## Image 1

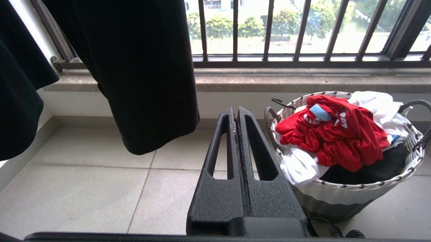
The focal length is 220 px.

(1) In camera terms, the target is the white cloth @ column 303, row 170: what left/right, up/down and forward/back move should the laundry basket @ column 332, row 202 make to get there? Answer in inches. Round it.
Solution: left 4 inches, up 4 inches and back 2 inches
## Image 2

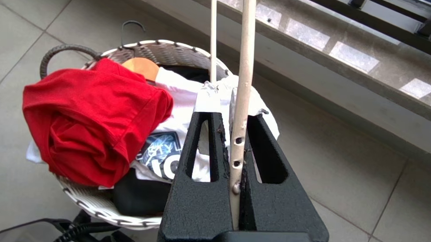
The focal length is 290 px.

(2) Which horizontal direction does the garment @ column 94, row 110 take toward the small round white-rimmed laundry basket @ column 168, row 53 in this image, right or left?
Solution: right
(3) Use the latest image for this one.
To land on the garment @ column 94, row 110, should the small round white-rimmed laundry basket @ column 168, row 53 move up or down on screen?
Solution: down
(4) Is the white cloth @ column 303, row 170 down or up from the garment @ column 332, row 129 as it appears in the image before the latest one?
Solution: down
